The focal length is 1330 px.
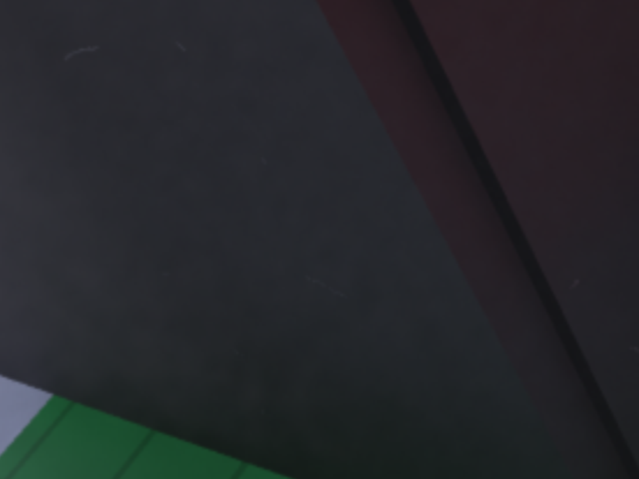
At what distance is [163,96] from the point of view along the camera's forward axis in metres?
0.276

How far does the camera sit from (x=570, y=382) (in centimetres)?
27.8

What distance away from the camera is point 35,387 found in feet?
1.637

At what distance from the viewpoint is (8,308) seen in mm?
450

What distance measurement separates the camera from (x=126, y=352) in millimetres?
408
